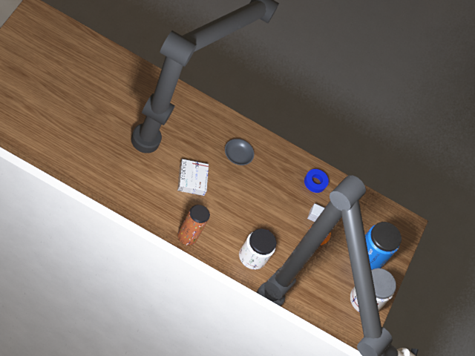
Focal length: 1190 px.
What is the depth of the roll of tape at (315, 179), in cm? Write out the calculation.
Real size ≈ 6.5 cm
Edge pixels: (306, 174), (326, 187)
Size in pixels = √((326 − 306)² + (187 − 174)²) = 24 px
Distance = focal length × real size ÷ size in pixels = 1190 × 6.5 ÷ 24 = 322.3 cm
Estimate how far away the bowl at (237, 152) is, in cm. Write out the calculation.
Real size ≈ 7.9 cm
Edge pixels: (225, 152), (253, 152)
Size in pixels = 253 − 225 = 28 px
Distance = focal length × real size ÷ size in pixels = 1190 × 7.9 ÷ 28 = 335.8 cm
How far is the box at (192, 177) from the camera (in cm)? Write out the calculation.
Real size ≈ 8.9 cm
Edge pixels: (191, 193), (194, 161)
Size in pixels = √((194 − 191)² + (193 − 161)²) = 32 px
Distance = focal length × real size ÷ size in pixels = 1190 × 8.9 ÷ 32 = 331.0 cm
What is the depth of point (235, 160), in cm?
324.1
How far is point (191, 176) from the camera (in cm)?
314.7
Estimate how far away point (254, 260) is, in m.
3.045
